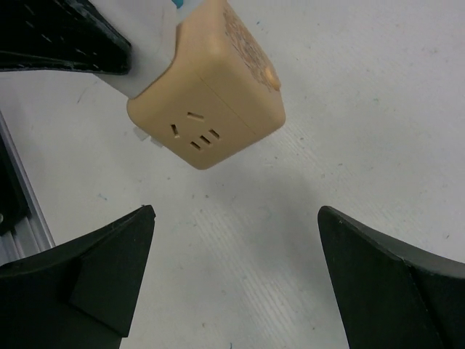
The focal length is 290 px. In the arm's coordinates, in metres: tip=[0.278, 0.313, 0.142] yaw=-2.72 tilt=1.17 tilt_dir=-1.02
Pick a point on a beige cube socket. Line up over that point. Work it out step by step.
Beige cube socket: at (215, 102)
Going straight down, the gripper lands at: (276, 233)
Error right in the picture ≈ 0.003 m
Error up in the picture ≈ 0.043 m
Picture right, in the arm's axes = (cos(yaw), sin(yaw)) = (cos(-2.72), sin(-2.72)) = (-0.912, -0.409)
Picture up, in the arm's axes = (-sin(yaw), cos(yaw)) = (0.409, -0.912)
Move = error right * picture right + error up * picture up = 0.003 * (-0.912, -0.409) + 0.043 * (0.409, -0.912) = (0.015, -0.040) m
Goal = tip + move = (0.278, 0.313) + (0.015, -0.040) = (0.293, 0.273) m
Length of the move = sqrt(0.015^2 + (-0.040)^2) = 0.043 m
Lined up before the move (within 0.02 m)? 0.043 >= 0.02, so no
